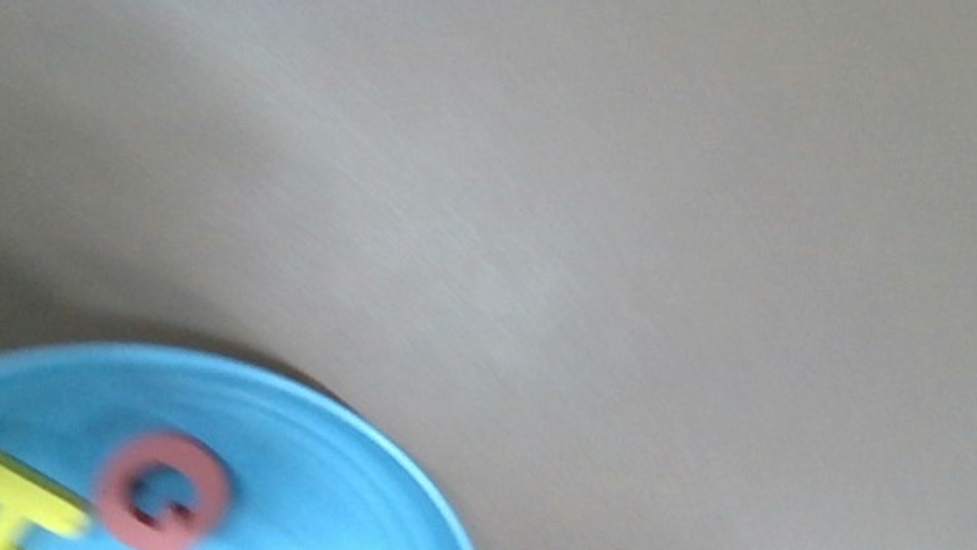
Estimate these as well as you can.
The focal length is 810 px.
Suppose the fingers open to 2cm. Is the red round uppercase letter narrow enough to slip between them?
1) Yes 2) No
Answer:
2
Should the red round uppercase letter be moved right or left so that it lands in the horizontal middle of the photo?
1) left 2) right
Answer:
2
